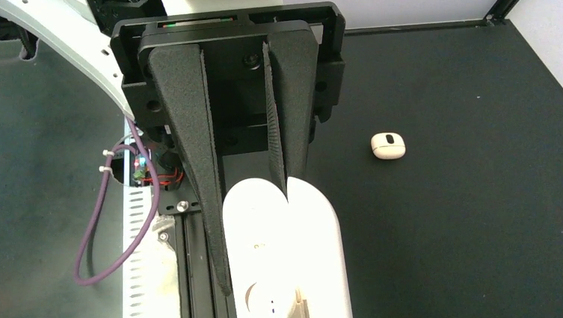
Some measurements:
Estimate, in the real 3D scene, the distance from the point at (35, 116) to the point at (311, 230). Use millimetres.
578
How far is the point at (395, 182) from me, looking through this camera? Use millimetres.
521
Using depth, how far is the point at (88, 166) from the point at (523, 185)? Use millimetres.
697
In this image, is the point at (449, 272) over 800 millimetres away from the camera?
nope
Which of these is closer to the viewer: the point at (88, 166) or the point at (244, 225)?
point at (244, 225)
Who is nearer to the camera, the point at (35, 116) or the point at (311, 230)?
point at (311, 230)
